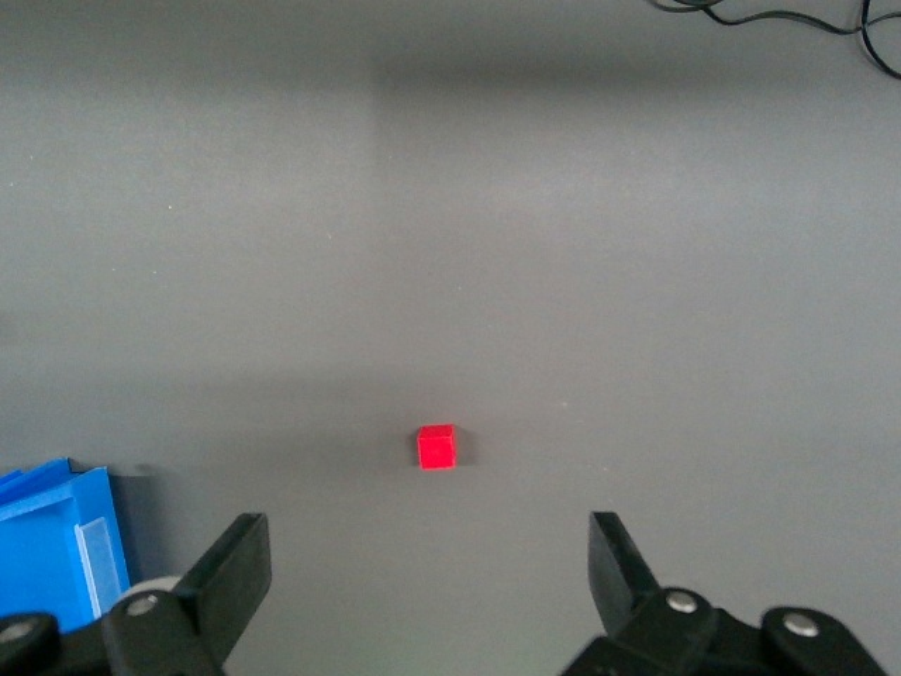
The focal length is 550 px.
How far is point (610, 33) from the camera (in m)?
0.509
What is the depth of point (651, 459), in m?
0.584
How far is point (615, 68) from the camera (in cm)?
51.5
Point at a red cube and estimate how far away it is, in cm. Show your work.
Position in the image: (437, 442)
Edges: (435, 426), (438, 470)
Apparent size = √((438 - 435)² + (470 - 426)²) = 44 px
Real size ≈ 4.5 cm
Distance = focal length · real size / apparent size = 550 · 4.5 / 44 = 56.2 cm
